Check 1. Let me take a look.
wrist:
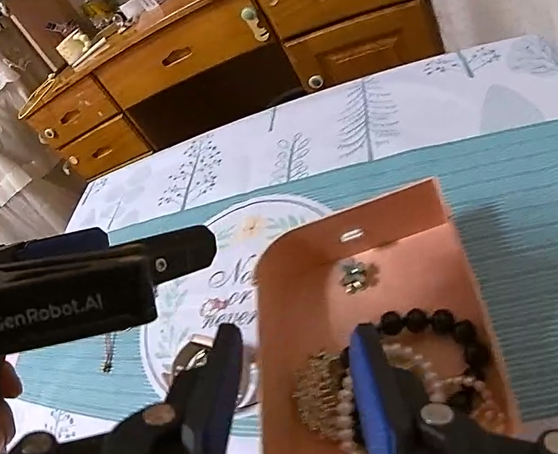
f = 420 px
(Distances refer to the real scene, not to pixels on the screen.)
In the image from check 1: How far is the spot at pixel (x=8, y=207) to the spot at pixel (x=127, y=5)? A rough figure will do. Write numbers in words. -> Eighty-four centimetres.
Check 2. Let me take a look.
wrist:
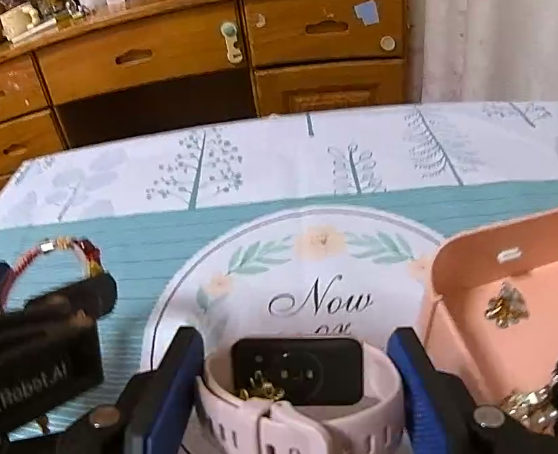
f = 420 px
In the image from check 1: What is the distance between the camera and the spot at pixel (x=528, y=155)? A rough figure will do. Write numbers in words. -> Twenty-eight centimetres.
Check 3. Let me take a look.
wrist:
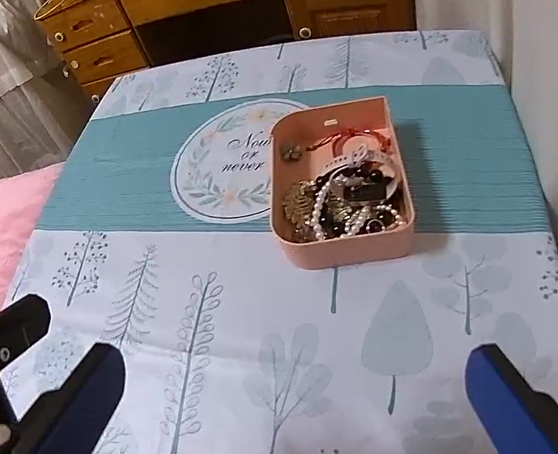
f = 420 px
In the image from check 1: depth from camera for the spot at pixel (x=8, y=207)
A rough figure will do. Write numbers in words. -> One hundred thirty centimetres.
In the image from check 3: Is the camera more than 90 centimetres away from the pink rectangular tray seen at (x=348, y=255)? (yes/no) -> No.
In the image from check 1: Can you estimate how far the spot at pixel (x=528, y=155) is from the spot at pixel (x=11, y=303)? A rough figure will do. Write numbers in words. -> Thirty-three centimetres.
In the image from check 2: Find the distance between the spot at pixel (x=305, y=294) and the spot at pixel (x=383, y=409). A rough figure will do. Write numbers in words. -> Sixteen centimetres.
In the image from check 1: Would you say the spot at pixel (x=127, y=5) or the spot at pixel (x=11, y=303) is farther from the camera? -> The spot at pixel (x=127, y=5).
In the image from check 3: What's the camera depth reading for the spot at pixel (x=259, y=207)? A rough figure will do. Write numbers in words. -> Forty-five centimetres.
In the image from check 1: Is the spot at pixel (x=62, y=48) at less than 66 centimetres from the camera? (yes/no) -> No.
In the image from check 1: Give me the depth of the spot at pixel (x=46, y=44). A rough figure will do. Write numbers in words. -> One hundred twenty centimetres.
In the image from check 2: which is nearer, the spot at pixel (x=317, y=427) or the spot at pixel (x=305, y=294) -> The spot at pixel (x=317, y=427).
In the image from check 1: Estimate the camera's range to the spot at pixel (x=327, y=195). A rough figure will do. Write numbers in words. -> Thirty-five centimetres.
